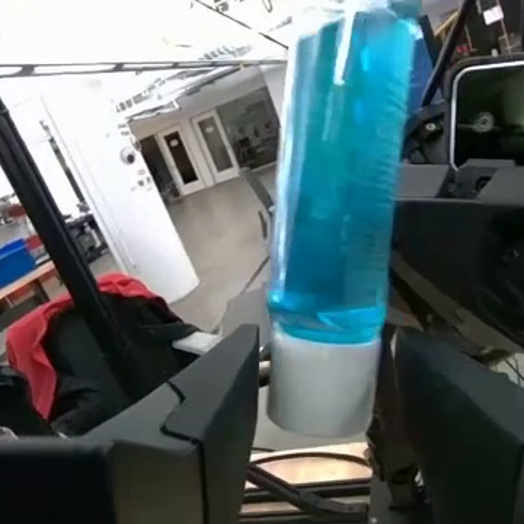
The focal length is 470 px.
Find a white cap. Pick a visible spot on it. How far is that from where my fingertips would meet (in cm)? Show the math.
Where the fingertips would meet: at (328, 344), depth ≈ 10.9 cm
White cap: at (322, 373), depth ≈ 10.7 cm
Forward = object depth - fingertip depth = 10.7 - 10.9 = -0.2 cm
Right of the fingertips ≈ -0.1 cm
Down from the fingertips ≈ 0.6 cm
Total distance = sqrt(forward^2 + right^2 + down^2) = sqrt((-0.2)^2 + (-0.1)^2 + 0.6^2) = 0.6 cm
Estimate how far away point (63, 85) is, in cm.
408.9
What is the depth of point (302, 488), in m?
0.83
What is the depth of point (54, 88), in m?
4.04
